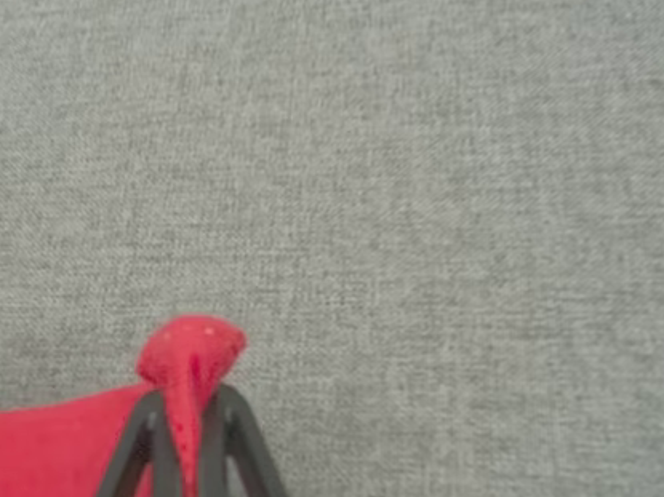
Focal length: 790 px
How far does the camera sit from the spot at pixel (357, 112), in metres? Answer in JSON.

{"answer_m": 0.171}

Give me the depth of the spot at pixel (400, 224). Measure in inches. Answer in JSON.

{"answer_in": 6.1}

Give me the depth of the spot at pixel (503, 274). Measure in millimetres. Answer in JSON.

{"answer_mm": 148}

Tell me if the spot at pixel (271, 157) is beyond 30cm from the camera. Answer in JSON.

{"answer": false}

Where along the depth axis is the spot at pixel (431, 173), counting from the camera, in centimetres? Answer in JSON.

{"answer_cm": 16.1}

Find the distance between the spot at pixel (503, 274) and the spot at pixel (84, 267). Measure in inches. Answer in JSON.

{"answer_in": 3.1}

